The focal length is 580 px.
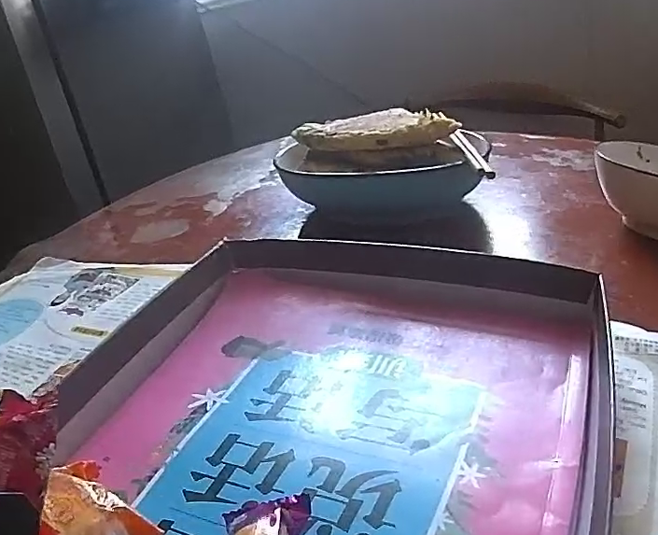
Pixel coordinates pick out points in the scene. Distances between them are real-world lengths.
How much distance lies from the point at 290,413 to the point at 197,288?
117mm

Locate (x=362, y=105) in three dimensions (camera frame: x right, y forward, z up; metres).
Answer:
(0.096, 1.376, 0.402)

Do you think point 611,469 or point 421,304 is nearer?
point 611,469

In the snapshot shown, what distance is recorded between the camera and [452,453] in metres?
0.213

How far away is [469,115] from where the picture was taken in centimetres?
129.6

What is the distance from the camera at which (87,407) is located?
248 millimetres

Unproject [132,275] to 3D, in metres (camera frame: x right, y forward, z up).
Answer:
(-0.154, 0.436, -0.003)

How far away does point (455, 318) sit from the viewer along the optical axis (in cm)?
29.7

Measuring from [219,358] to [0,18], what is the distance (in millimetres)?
802

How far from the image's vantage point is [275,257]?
1.146 ft

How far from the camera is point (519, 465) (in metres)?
0.203

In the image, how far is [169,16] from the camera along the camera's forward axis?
119.5cm

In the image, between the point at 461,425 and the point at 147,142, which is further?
the point at 147,142

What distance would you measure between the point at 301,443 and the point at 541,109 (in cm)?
119.5

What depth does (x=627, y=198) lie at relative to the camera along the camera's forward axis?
0.404m

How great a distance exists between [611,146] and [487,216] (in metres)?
0.136

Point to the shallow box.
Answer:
[597,384]

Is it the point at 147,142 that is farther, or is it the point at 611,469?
the point at 147,142
